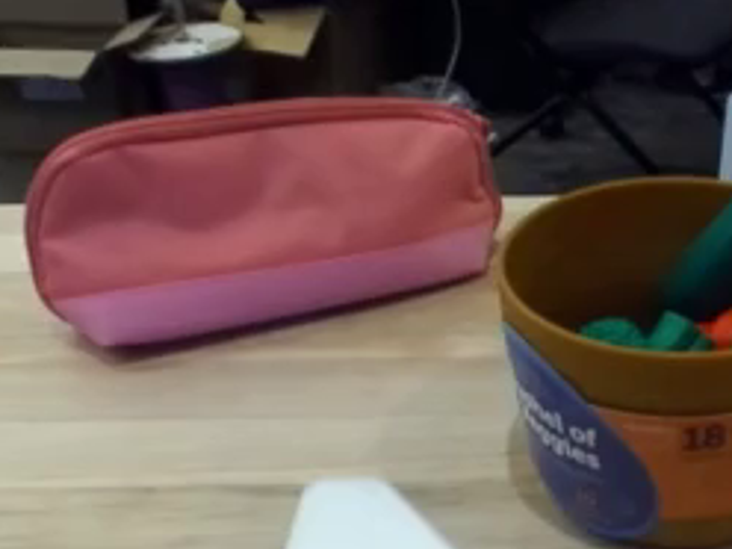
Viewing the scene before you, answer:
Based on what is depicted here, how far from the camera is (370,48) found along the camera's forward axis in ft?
11.499

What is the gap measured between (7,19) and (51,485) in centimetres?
335.4

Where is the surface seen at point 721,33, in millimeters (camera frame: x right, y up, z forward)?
(866, 594, 2564)

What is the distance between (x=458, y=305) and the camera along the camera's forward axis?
569 mm

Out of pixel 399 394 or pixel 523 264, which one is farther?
pixel 399 394

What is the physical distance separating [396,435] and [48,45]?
324.4cm

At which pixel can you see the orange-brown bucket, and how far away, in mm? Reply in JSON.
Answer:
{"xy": [674, 379], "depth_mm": 345}

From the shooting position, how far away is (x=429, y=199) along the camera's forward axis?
58.3 cm

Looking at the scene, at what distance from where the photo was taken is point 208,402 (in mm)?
514

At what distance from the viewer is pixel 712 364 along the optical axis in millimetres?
339

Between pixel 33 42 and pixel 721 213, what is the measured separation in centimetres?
337.6

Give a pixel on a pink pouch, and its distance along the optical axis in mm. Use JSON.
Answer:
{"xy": [246, 216], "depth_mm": 577}

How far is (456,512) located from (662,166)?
262.3cm

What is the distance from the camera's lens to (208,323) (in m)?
0.572

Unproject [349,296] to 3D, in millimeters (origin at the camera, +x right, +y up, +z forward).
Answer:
(-7, -12, 584)

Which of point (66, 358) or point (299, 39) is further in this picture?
point (299, 39)

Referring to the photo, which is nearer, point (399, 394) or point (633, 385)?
point (633, 385)

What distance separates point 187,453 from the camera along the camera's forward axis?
19.04 inches

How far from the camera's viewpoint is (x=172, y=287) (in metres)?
0.562
